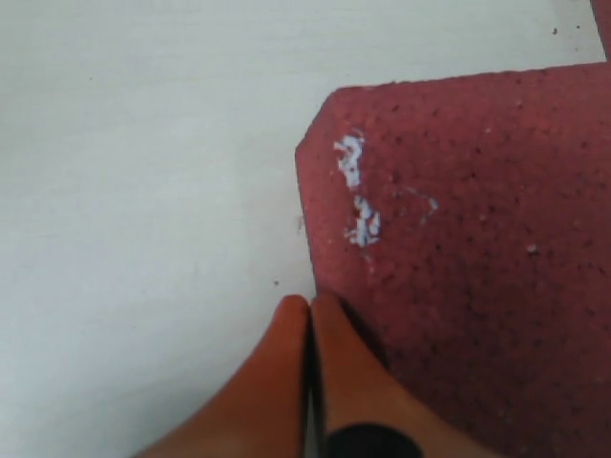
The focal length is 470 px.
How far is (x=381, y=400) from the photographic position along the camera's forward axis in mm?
71

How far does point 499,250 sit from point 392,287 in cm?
2.5

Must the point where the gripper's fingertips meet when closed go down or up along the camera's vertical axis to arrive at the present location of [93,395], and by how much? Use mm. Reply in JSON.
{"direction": "down", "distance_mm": 20}

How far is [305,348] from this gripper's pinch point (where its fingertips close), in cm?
2.9

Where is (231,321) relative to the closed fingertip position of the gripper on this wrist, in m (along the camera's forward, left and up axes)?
(0.021, 0.023, -0.002)

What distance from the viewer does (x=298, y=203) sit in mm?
152

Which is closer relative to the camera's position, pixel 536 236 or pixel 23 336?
pixel 536 236

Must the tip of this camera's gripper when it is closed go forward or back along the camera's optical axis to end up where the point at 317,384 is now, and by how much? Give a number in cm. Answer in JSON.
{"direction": "back", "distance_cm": 2.7}

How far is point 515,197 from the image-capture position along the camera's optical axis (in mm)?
105

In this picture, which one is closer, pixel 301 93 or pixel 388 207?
pixel 388 207

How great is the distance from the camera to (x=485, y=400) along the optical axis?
0.10 metres

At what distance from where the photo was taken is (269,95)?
15.8cm

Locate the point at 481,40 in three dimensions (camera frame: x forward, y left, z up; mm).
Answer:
(179, -67, 63)

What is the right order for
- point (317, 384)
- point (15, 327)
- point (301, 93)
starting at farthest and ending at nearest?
1. point (301, 93)
2. point (15, 327)
3. point (317, 384)

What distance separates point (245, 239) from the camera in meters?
0.15

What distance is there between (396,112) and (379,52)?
2.88 inches

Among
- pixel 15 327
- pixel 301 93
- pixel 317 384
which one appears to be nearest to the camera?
pixel 317 384

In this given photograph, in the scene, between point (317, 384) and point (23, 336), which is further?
point (23, 336)

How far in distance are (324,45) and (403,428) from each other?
134 mm

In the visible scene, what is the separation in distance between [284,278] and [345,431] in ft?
0.28

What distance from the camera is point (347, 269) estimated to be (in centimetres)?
11.0

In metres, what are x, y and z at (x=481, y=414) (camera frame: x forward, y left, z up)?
(0.096, -0.036, -0.042)

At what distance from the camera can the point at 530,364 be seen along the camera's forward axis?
3.92 inches

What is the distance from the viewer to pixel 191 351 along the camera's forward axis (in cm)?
13.7

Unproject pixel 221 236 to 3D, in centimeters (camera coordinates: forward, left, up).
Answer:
(14.5, 2.5, -0.9)

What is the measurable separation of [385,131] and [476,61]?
93 millimetres
